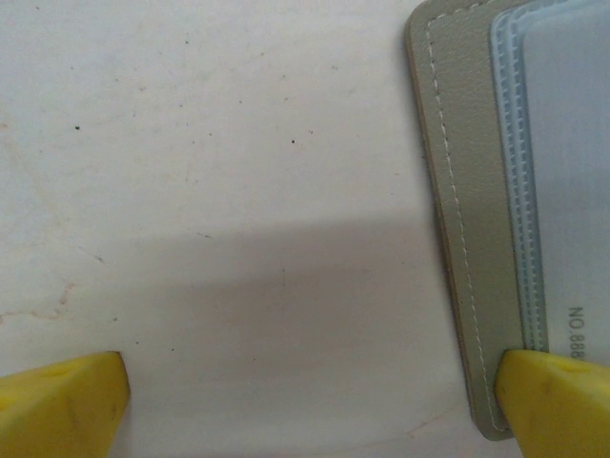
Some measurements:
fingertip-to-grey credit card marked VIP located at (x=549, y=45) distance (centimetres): 8
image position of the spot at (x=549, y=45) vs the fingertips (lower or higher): higher
